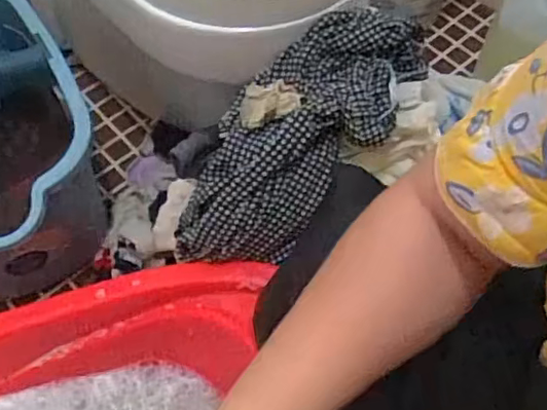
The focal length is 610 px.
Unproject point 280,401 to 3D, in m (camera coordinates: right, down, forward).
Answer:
(0.004, 0.120, 0.373)

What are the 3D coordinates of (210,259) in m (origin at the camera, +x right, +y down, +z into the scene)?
(-0.070, 0.060, 0.671)

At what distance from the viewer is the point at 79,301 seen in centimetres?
68.0

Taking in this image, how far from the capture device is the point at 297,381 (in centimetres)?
37.8

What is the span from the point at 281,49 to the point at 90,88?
55.3cm

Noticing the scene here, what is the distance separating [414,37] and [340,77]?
0.349ft

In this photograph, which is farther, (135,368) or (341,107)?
(135,368)

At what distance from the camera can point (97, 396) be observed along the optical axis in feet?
2.40

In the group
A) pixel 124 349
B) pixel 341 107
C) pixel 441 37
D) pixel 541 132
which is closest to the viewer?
pixel 541 132

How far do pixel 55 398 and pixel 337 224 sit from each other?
396mm

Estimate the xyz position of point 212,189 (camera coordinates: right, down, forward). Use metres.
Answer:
(-0.067, -0.017, 0.663)

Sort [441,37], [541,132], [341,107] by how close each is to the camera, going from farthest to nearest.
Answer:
1. [441,37]
2. [341,107]
3. [541,132]

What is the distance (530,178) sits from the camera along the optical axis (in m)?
0.31

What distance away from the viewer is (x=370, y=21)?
68.2cm

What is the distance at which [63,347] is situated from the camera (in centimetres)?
71.0

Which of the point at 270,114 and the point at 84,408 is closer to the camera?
the point at 270,114

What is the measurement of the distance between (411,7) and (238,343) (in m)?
0.75

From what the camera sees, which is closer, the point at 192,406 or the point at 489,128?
the point at 489,128

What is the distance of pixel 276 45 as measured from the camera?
690mm

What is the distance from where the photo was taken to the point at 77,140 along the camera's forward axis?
73.4 cm

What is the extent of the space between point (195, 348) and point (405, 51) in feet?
1.39

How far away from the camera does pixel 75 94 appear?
735mm

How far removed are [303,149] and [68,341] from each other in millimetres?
354
